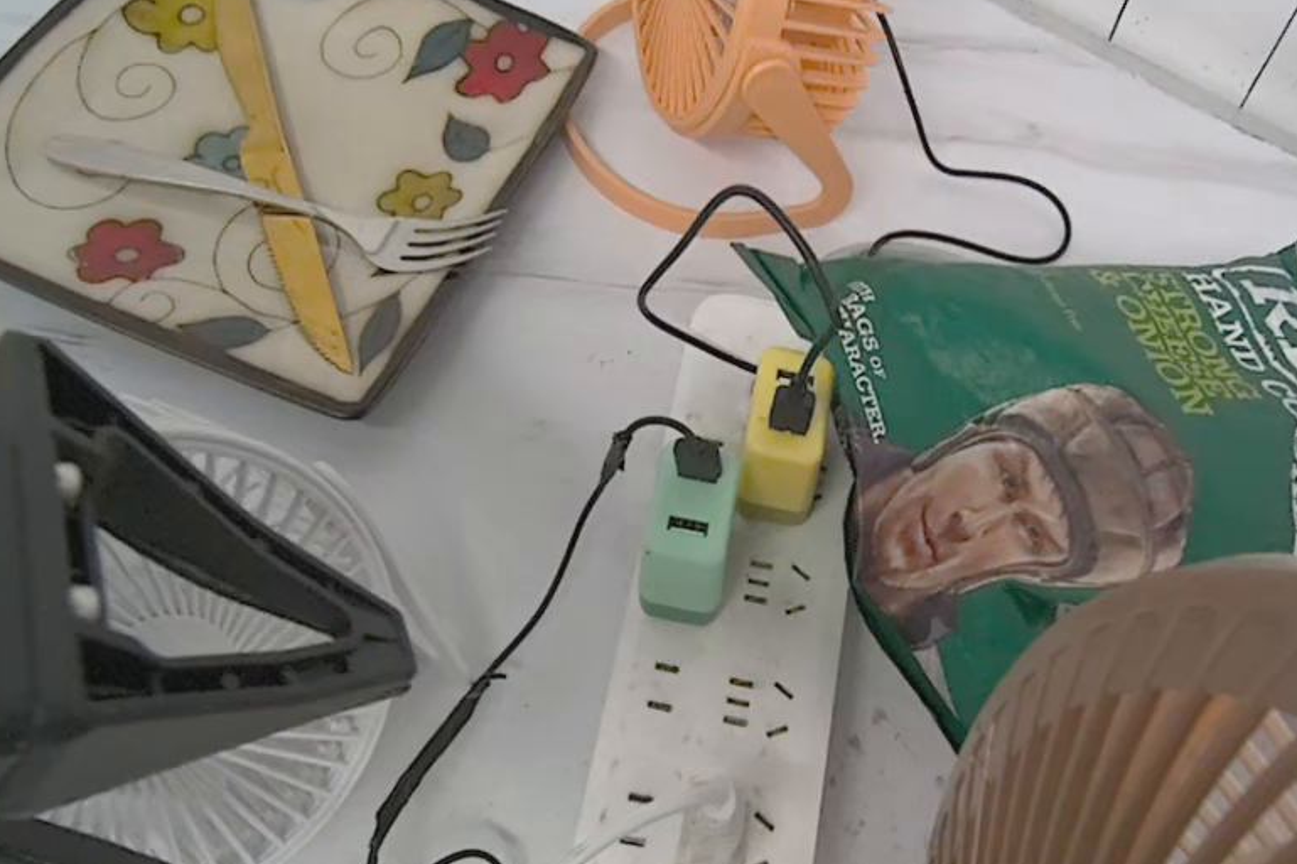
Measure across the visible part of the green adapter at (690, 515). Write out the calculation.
Actual span ≈ 5.6 cm
Edge pixels: (676, 620), (702, 436)
Span in the image = √((702 - 676)² + (620 - 436)²) = 186 px
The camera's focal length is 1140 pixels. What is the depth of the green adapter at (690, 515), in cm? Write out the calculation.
Depth = focal length × actual span / span in the image = 1140 × 5.6 / 186 = 34.3 cm
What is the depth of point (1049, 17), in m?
0.600
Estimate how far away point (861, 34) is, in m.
0.444
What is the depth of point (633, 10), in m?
0.502
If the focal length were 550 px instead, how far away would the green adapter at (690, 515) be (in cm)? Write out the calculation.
Depth = focal length × actual span / span in the image = 550 × 5.6 / 186 = 16.6 cm
